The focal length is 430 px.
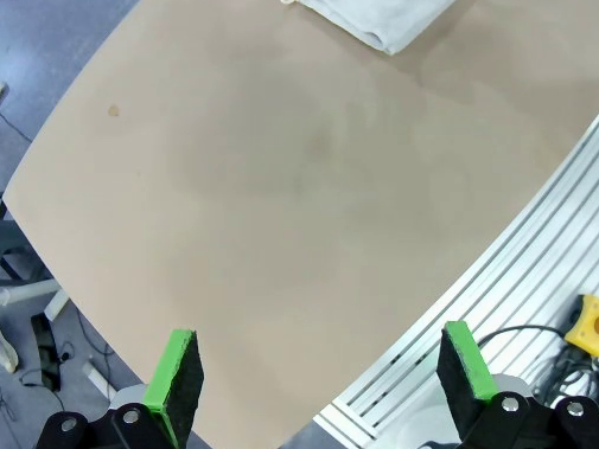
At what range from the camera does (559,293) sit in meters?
0.60

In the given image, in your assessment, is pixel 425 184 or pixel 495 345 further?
pixel 495 345

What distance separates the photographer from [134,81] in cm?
56.5

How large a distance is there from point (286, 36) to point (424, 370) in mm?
540

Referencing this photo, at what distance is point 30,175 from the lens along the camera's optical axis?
0.60 meters

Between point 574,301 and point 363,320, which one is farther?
point 574,301

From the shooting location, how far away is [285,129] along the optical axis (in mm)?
530

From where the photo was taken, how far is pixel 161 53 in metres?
0.56

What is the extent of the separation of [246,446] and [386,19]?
608 mm

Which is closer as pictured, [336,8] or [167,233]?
[336,8]

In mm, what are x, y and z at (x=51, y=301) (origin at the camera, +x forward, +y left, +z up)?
(1578, 1038, -322)

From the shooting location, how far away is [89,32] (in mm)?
1554

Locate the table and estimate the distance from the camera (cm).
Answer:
(297,187), 53.0 cm

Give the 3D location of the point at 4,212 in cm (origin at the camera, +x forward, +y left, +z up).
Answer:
(155.7, 127.9, 4.6)

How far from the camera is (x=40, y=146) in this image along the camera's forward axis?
23.56 inches

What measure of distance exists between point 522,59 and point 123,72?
1.810 ft

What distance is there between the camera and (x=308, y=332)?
532 mm

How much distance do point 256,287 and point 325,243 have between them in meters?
0.10
